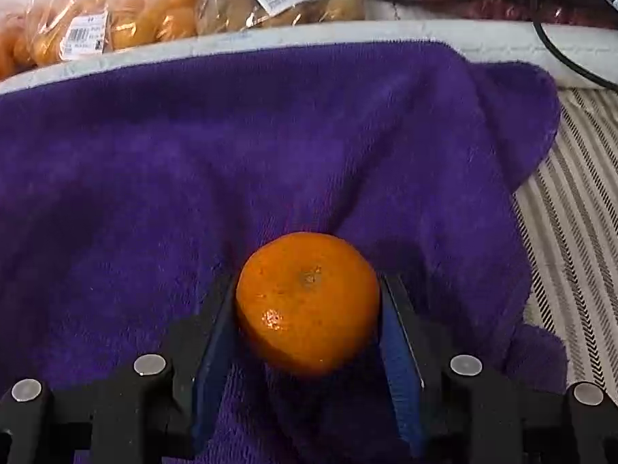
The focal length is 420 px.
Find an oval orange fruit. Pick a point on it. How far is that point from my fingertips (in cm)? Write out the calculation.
Where the fingertips would meet: pixel (311, 294), depth: about 12.9 cm
Oval orange fruit: pixel (308, 291), depth: about 10.2 cm
Ahead = object depth - fingertip depth = 10.2 - 12.9 = -2.7 cm
Right of the fingertips: about -0.1 cm
Down from the fingertips: about -0.8 cm
Straight-line distance = sqrt(ahead^2 + right^2 + down^2) = sqrt((-2.7)^2 + (-0.1)^2 + (-0.8)^2) = 2.8 cm
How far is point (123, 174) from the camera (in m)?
0.19
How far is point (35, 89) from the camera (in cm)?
21.3
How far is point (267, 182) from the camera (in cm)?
17.3
